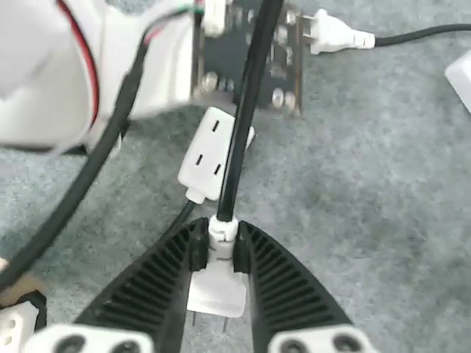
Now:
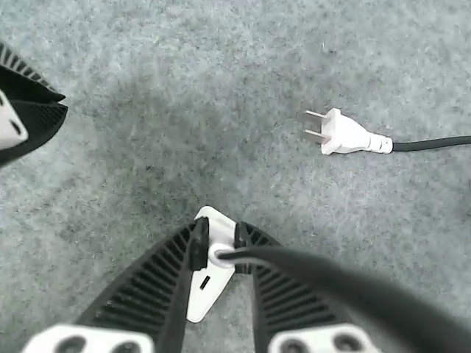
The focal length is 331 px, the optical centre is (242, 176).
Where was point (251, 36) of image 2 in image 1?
out of view
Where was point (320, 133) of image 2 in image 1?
[309, 34]
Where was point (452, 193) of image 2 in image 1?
[428, 80]
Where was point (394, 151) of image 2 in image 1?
[376, 46]
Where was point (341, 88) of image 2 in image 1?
out of view
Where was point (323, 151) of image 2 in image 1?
[312, 52]
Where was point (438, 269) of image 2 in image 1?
[413, 146]
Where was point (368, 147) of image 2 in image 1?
[353, 44]
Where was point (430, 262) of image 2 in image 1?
[406, 141]
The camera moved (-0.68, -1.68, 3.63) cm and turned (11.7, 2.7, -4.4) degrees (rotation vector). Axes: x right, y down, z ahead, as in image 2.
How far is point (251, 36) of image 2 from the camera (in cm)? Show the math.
Match in image 1: out of view, so can't triangulate
Estimated depth ≈ 19.8 cm
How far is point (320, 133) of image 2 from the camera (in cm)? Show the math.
Match in image 1: (309, 34)
Lens distortion: small
Without the rotation = (309, 34) rotated by (-11.7, -2.7, 4.4) degrees = (297, 114)
Shift in x = 297 - 320 = -23 px
Pixels from centre = 297 - 242 = 55 px
Depth = (focal length * move right - pixels from centre * move ahead) / shift = (331 * (-0.68) - 55 * 3.63) / (-23) = (-225.08 - 199.65) / (-23) = -424.73 / (-23) = 18.5 cm
